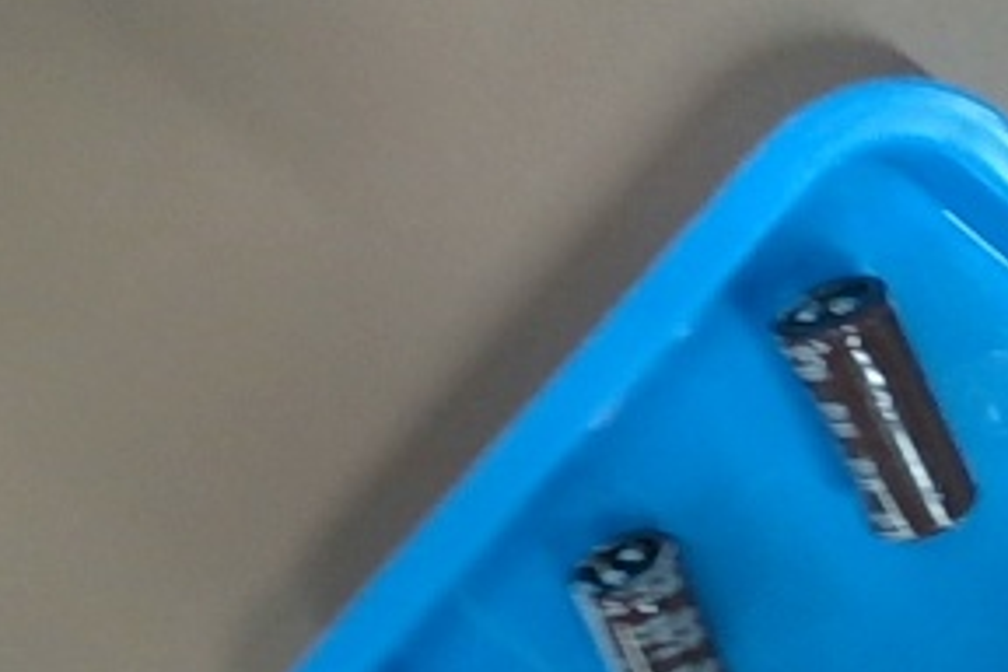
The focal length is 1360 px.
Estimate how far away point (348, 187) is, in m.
0.342
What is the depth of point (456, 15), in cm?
32.6
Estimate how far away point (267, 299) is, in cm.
35.4
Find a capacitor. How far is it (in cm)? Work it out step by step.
Location: (652, 635)
Edge pixels: (603, 654), (700, 615)
Size in pixels = sqrt((700 - 603)^2 + (654 - 615)^2) = 105 px
Real size: about 2.7 cm
Depth = focal length * real size / size in pixels = 1360 * 2.7 / 105 = 35.0 cm
